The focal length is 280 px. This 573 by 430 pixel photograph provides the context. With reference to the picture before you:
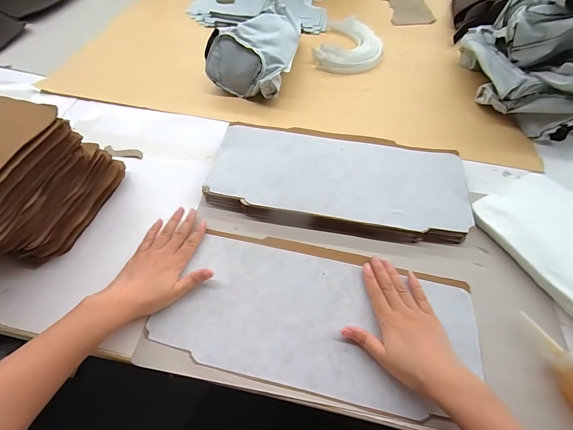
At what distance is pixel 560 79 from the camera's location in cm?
50.1

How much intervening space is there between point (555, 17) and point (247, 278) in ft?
2.295

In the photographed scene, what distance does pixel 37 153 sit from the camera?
351 millimetres

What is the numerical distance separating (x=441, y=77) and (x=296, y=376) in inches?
28.08

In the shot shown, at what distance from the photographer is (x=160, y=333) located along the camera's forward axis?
1.178 ft

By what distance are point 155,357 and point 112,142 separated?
42.1cm

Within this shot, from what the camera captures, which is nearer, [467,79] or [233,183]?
[233,183]

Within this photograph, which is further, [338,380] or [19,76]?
[19,76]

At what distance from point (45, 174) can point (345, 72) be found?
0.629m

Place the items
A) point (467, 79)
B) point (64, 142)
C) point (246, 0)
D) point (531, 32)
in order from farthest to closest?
1. point (246, 0)
2. point (467, 79)
3. point (531, 32)
4. point (64, 142)

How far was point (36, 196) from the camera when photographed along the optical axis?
35.9 centimetres

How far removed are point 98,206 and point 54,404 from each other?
86.3cm

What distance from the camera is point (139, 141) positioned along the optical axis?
55.6 cm

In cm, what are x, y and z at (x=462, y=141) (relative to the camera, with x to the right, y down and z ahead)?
(36.2, -15.1, 57.1)

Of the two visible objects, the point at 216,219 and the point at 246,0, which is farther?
the point at 246,0

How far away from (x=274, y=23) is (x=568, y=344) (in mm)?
752

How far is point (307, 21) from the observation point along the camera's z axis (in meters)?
0.810

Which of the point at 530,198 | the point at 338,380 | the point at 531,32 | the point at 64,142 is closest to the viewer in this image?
the point at 338,380

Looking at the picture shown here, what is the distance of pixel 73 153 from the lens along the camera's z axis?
396 millimetres

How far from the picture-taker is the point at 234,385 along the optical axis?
0.336 metres

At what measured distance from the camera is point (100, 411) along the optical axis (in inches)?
37.64

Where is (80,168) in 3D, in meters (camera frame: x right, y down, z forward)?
(-0.305, -0.069, 0.413)

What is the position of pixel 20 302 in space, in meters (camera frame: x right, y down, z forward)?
(-0.366, 0.120, 0.383)
